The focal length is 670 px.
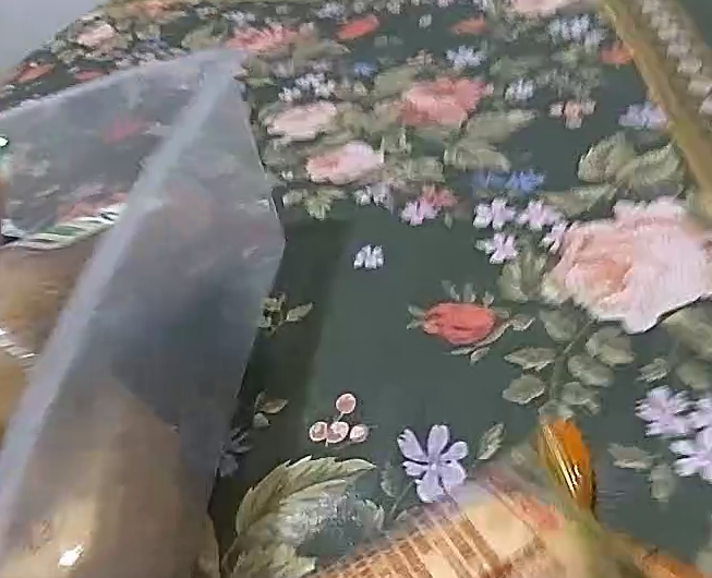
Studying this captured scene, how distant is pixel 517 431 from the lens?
5.99 inches

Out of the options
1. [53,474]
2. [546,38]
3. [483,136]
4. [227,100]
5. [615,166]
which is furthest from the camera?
[546,38]

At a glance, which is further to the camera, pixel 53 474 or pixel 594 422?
pixel 594 422

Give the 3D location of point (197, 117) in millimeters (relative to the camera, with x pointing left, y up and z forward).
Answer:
(38, 42, 155)

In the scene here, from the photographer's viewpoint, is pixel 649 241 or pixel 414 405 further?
pixel 649 241

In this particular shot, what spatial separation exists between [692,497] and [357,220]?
0.141 meters

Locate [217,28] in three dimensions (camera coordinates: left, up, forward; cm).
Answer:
(11.2, 21.1, 50.5)

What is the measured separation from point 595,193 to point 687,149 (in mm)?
43

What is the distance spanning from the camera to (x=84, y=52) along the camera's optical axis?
0.500 metres

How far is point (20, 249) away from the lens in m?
0.132

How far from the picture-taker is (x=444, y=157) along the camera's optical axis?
263 millimetres

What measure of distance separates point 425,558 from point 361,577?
0.49 inches

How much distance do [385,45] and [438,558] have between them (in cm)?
35.7

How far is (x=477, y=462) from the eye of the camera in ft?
0.488

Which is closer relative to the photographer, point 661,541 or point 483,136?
point 661,541

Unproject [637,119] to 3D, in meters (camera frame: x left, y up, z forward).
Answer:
(-0.107, 0.071, 0.245)

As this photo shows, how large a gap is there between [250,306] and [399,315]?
0.140 ft

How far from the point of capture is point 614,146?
0.235 meters

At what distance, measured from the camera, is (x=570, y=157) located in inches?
9.35

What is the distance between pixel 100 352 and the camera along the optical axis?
0.116 m

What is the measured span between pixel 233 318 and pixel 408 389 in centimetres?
5.1

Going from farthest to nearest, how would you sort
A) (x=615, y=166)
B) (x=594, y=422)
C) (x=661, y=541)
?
(x=615, y=166), (x=594, y=422), (x=661, y=541)

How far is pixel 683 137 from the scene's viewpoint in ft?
0.741
